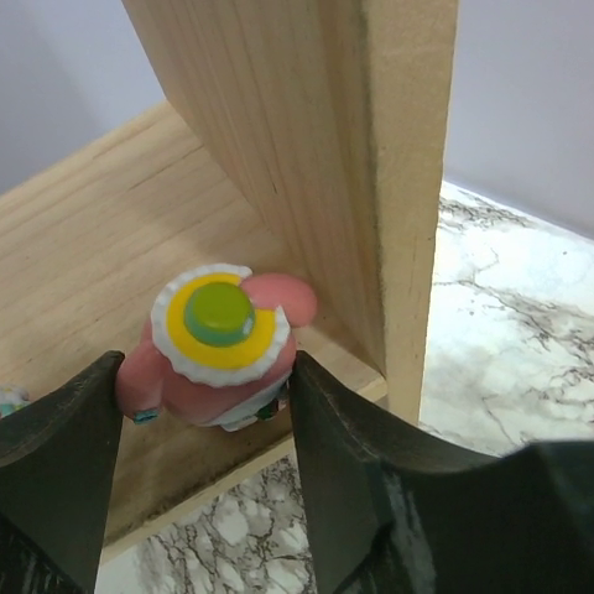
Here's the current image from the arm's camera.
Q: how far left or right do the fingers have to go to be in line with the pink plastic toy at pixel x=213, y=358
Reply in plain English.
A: The off-center distance of the pink plastic toy at pixel x=213, y=358 from the gripper centerline is 0.3 centimetres to the right.
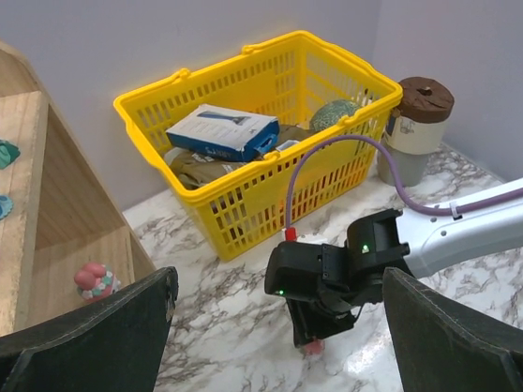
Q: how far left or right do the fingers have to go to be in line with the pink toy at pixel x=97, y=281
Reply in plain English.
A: The off-center distance of the pink toy at pixel x=97, y=281 from the gripper centerline is 21.3 centimetres to the left.
